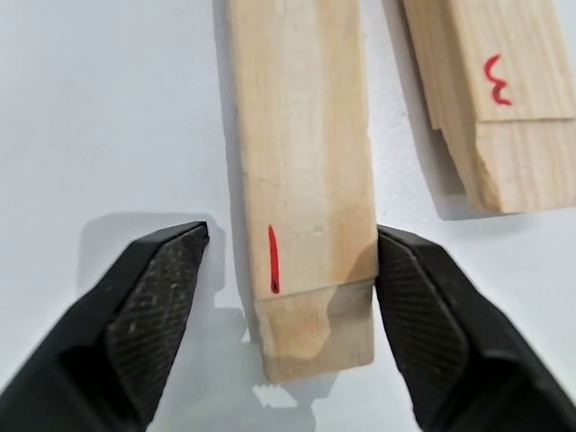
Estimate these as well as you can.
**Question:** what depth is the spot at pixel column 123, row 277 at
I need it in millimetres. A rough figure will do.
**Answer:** About 61 mm.

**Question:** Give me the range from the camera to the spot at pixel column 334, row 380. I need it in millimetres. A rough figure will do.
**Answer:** About 107 mm.

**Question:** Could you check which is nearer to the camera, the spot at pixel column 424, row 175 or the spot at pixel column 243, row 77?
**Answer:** The spot at pixel column 243, row 77.

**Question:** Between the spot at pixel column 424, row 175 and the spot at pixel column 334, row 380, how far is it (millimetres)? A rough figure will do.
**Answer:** About 94 mm.

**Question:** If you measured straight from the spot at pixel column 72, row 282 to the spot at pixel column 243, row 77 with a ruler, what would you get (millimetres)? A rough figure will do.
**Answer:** About 99 mm.

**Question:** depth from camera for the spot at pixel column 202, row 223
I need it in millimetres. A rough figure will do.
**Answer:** About 93 mm.

